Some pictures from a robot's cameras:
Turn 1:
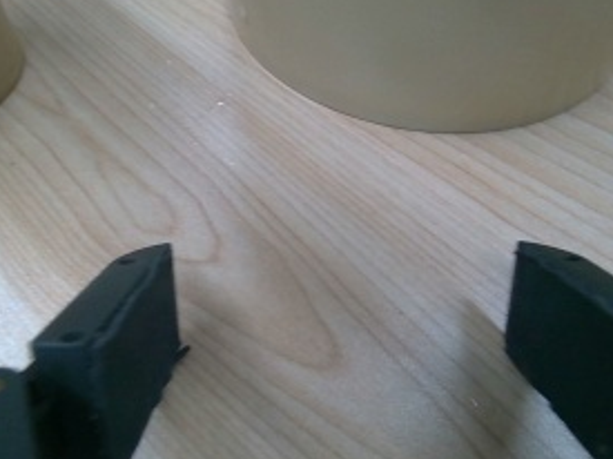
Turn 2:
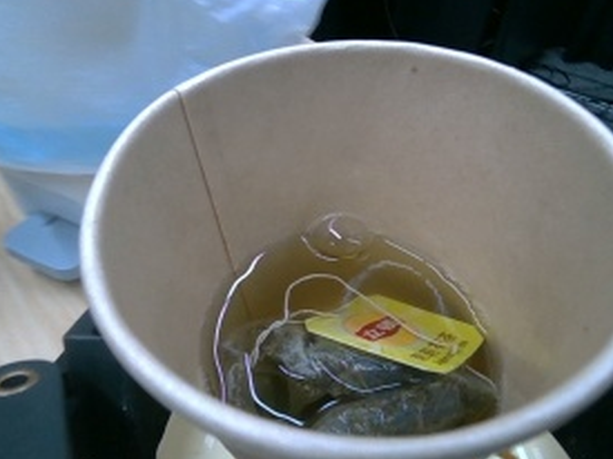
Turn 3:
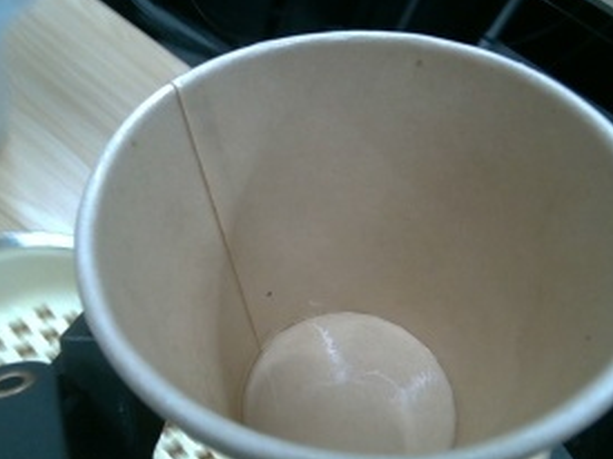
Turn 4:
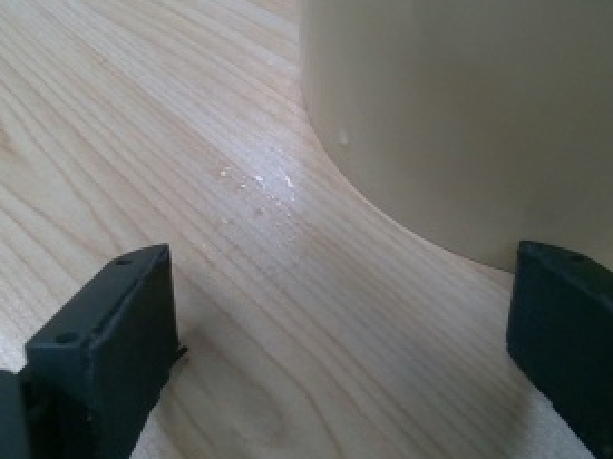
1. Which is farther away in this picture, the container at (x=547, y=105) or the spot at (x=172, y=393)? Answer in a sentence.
The spot at (x=172, y=393) is the more distant one.
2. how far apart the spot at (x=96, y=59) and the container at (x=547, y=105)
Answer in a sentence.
It's about 13.0 centimetres.
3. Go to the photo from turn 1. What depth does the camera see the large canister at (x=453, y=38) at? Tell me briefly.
Depth: 11.1 centimetres.
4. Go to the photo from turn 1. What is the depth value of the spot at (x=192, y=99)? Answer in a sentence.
The depth is 14.2 centimetres.
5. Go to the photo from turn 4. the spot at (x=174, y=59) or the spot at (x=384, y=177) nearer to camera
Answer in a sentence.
The spot at (x=384, y=177) sits closer.
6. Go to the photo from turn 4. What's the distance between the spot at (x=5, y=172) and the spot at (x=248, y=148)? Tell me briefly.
Somewhere around 6.4 centimetres.
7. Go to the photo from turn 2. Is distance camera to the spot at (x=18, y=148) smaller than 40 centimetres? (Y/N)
Y
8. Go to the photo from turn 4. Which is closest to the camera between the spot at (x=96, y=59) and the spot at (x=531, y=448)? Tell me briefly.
Should be the spot at (x=531, y=448).
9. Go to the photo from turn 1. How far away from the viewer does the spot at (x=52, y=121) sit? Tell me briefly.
Approximately 13.7 centimetres.
